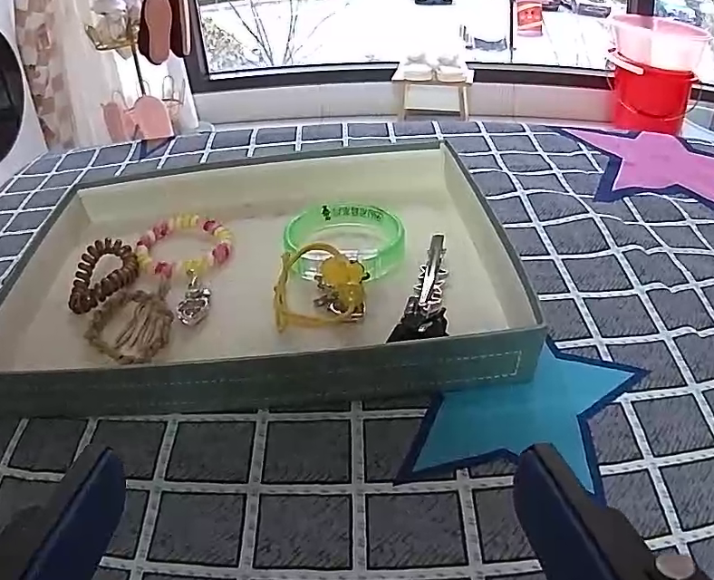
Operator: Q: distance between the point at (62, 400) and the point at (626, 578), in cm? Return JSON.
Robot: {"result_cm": 25.4}
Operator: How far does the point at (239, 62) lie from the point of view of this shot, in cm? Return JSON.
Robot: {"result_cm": 207.4}
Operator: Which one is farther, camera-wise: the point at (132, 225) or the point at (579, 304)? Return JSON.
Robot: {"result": "point at (132, 225)"}
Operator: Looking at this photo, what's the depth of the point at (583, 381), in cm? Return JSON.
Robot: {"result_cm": 25.7}
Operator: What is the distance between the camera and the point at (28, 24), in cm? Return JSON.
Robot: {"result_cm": 150.8}
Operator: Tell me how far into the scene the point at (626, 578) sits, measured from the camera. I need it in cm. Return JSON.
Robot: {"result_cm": 6.8}
